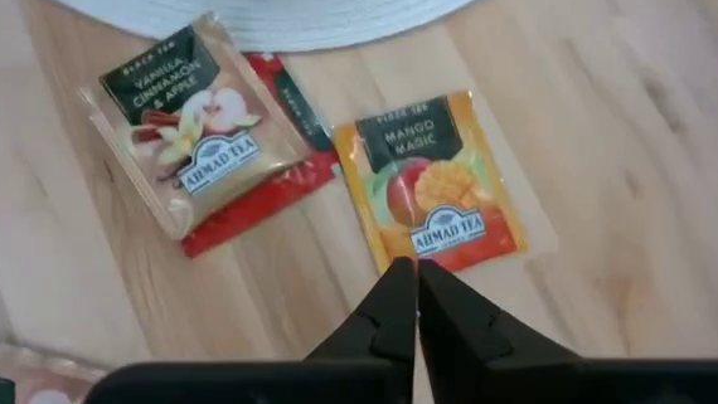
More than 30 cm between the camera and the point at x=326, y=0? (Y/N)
N.
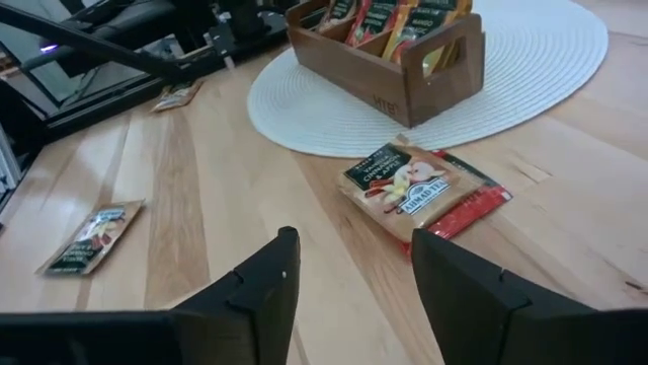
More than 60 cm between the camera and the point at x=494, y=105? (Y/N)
N.
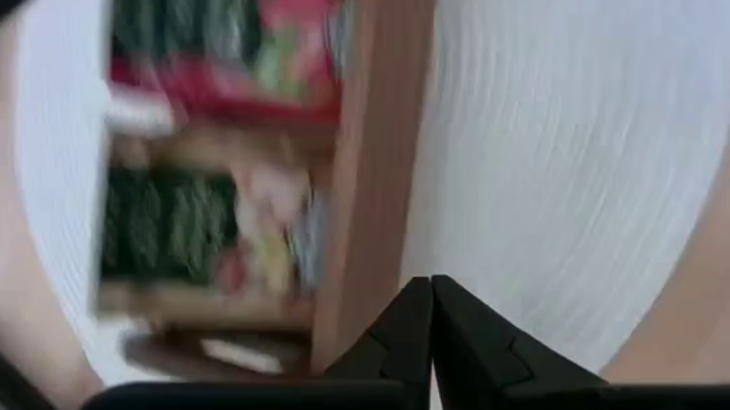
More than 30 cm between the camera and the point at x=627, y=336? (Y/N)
N.
